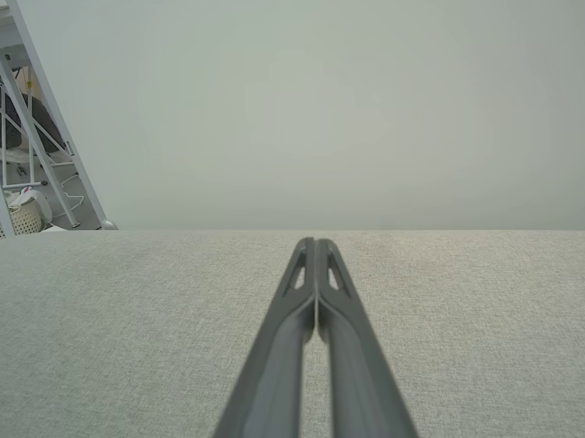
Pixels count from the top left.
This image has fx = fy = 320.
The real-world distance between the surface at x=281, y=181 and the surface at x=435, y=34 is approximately 0.345 metres.
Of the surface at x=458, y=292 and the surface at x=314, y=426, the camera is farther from the surface at x=458, y=292.
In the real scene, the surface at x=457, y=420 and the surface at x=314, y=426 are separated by 0.089 metres, point to point.
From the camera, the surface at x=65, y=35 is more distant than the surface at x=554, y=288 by 0.307 metres.
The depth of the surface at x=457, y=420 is 0.196 metres.
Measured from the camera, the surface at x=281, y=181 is 0.626 metres away.
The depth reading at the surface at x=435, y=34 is 0.448 metres.
